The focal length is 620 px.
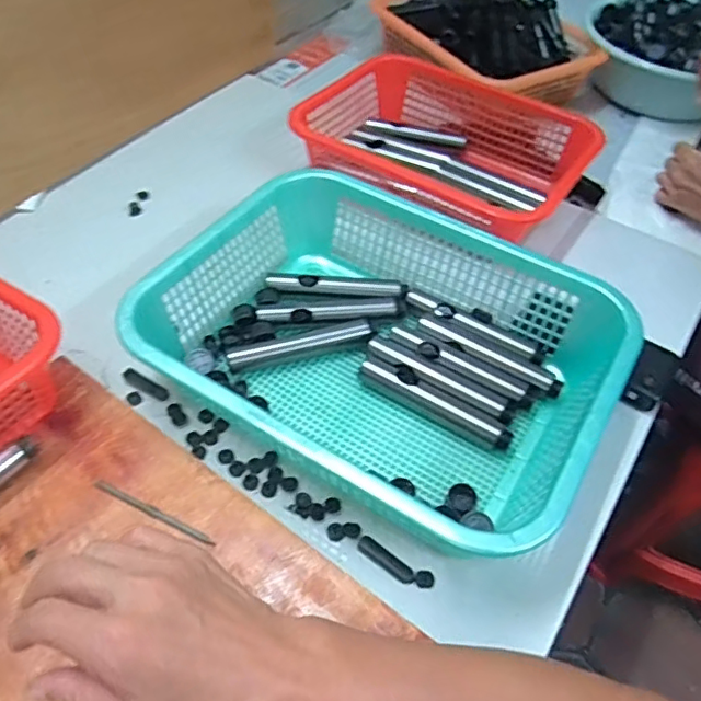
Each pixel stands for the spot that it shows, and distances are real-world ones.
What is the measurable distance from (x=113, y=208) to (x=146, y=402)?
0.29 m

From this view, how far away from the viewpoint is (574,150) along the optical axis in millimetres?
748

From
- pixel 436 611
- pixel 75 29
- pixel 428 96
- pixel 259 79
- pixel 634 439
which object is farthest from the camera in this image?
pixel 259 79

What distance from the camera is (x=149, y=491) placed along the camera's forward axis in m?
0.50

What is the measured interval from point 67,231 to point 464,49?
1.992 ft

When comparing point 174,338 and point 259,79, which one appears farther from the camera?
point 259,79

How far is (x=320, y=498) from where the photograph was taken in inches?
20.35

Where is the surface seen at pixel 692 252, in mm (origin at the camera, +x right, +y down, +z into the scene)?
(424, -121, 764)

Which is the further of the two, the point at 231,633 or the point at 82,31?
the point at 82,31

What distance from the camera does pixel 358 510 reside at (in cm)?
51.0

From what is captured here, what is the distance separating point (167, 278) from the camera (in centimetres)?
54.4

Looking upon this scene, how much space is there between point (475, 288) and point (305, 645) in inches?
15.75

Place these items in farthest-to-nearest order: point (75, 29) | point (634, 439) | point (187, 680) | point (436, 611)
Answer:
point (75, 29) > point (634, 439) > point (436, 611) > point (187, 680)

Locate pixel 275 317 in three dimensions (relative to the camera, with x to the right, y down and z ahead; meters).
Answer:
(-0.074, -0.033, 0.612)

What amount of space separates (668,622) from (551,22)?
1035 millimetres

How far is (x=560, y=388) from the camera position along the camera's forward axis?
0.58 metres

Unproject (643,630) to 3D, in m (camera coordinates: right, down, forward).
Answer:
(0.518, 0.495, 1.091)

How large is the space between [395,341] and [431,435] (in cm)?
10.2

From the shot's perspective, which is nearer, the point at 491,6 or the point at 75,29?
the point at 75,29

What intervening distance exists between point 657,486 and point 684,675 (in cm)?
34.1

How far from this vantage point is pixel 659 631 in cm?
109.4

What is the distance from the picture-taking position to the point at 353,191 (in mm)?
636

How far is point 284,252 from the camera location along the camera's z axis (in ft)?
2.21
